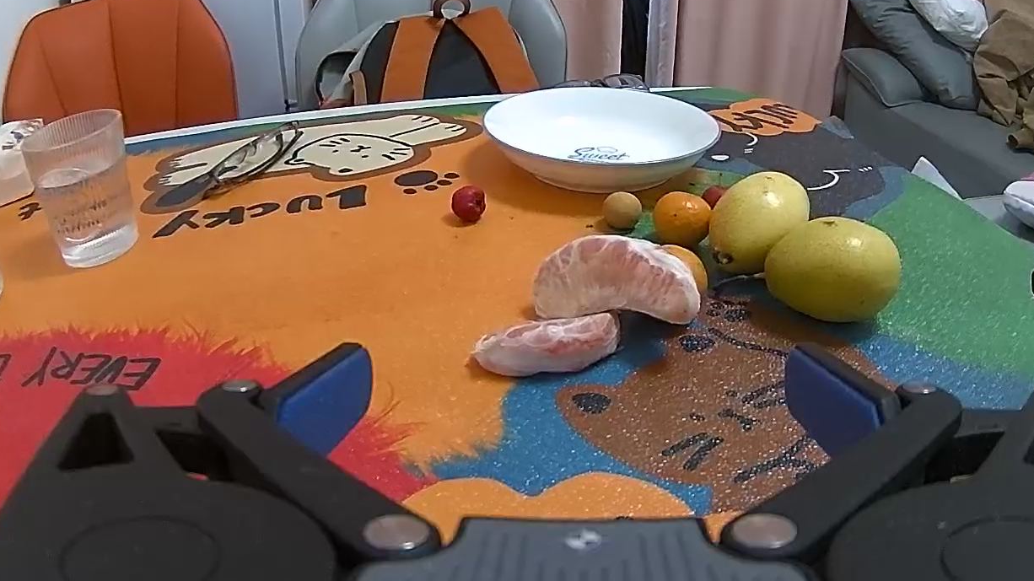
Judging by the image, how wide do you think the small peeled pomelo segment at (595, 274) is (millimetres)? 38 mm
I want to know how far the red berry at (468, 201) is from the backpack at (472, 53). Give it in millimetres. 592 mm
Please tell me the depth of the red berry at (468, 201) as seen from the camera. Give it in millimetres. 436 mm
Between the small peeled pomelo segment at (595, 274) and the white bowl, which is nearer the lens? The small peeled pomelo segment
